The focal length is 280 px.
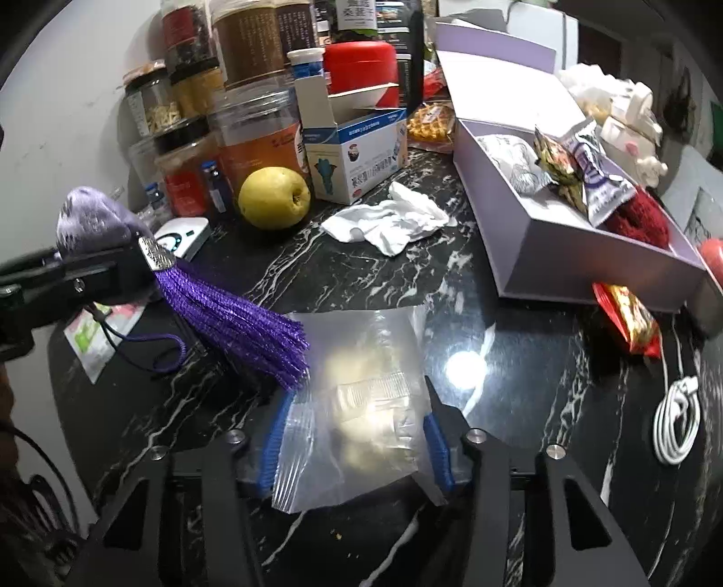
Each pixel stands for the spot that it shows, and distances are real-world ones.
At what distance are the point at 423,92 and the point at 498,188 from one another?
309 millimetres

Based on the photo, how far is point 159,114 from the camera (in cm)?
20.0

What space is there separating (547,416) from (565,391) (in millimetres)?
19

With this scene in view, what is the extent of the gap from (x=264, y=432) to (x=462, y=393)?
0.298 feet

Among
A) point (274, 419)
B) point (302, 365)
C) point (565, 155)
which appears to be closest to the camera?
point (274, 419)

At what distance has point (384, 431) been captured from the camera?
103 mm

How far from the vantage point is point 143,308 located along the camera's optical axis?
178 millimetres

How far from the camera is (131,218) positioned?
80 millimetres

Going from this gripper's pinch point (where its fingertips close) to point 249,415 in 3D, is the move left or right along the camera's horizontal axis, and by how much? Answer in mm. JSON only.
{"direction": "left", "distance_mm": 54}

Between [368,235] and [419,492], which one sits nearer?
[419,492]

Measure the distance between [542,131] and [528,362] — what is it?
29.5cm

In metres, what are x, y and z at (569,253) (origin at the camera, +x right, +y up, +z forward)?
(0.121, 0.031, 0.121)

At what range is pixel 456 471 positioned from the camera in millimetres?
66

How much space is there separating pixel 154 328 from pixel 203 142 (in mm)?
167

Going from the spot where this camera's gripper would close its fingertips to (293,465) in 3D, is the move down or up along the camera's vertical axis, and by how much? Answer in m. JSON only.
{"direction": "down", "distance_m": 0.028}

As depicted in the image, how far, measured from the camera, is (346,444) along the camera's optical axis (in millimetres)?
103

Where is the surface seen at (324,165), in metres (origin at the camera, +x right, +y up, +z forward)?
(-0.026, 0.121, 0.213)

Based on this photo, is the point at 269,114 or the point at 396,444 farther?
the point at 269,114

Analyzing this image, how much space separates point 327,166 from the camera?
213 mm

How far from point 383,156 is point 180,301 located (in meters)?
0.23

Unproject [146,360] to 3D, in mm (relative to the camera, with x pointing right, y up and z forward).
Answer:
(-143, -35, 149)

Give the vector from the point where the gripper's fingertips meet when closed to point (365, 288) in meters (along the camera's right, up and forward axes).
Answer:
(0.005, 0.049, 0.041)

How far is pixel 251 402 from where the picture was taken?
0.13 m

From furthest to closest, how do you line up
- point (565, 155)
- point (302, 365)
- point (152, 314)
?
point (565, 155), point (152, 314), point (302, 365)

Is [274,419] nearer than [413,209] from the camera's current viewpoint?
Yes

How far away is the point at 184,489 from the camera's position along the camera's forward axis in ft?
0.20

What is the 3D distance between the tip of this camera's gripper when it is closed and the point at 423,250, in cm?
10.8
